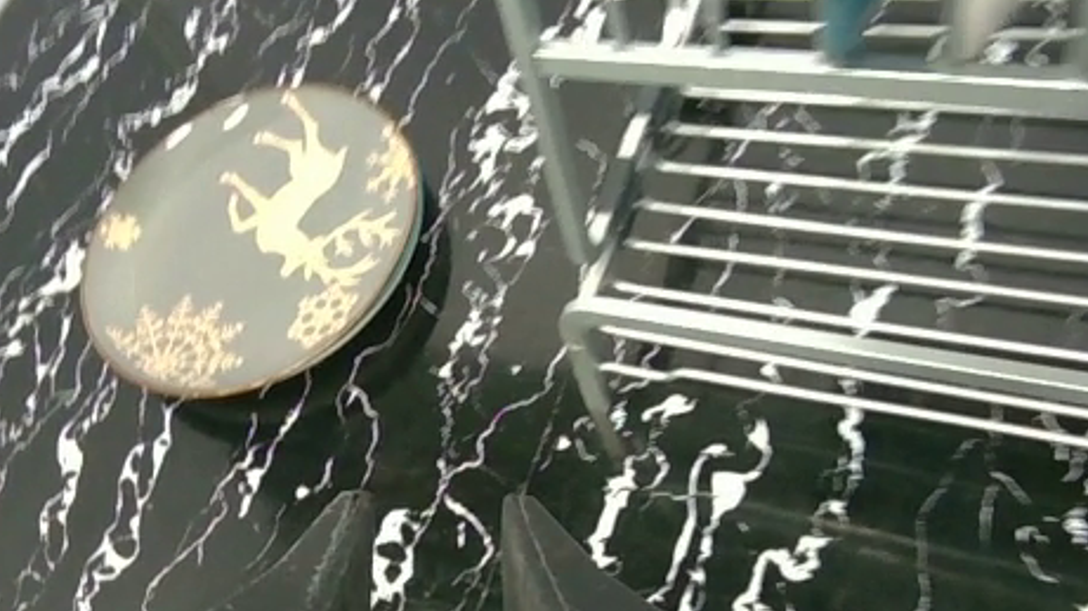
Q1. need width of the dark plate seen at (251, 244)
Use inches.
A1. 8.3 in

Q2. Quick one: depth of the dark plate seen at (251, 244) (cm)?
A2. 54.3 cm

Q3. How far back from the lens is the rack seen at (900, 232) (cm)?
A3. 44.1 cm

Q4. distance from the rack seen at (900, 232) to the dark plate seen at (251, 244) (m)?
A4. 0.348 m

